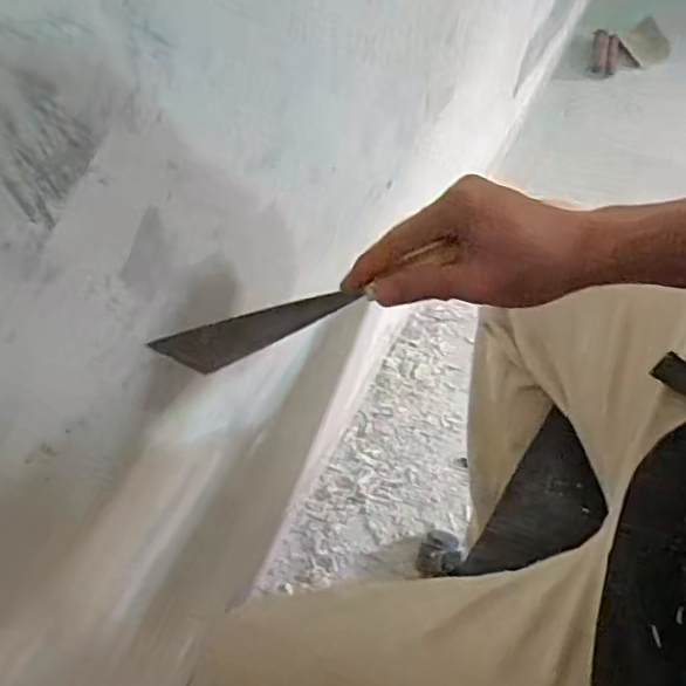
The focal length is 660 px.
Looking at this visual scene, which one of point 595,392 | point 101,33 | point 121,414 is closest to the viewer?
point 101,33

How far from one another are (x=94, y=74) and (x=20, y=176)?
0.05 m

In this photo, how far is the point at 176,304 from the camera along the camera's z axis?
0.38 metres

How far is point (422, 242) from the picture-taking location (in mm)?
382

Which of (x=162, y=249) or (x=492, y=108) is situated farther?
(x=492, y=108)

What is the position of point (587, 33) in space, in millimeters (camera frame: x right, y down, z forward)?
(483, -612, 1310)

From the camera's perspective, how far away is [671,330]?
520 millimetres

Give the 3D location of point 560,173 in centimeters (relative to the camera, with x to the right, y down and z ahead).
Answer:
(41.3, -32.2, 126.0)

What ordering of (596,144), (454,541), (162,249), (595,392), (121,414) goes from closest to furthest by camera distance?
(162,249), (121,414), (595,392), (454,541), (596,144)

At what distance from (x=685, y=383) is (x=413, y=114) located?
1.072 ft

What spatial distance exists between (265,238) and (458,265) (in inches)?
5.47

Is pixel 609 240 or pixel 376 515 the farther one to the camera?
pixel 376 515

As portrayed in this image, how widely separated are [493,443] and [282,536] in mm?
419

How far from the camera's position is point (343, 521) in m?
1.01

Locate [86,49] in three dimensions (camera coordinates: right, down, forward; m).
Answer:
(-0.093, -0.106, 0.240)

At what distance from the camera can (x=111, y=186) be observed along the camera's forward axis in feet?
0.94

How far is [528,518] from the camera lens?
0.59 meters

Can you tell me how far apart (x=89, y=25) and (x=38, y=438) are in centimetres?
18.9

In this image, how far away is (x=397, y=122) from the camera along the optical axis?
23.49 inches

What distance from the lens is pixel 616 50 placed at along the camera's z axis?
4.313 feet

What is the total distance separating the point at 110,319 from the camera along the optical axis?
12.98 inches

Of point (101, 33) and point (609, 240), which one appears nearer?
point (101, 33)

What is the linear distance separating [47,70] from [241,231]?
0.624 ft
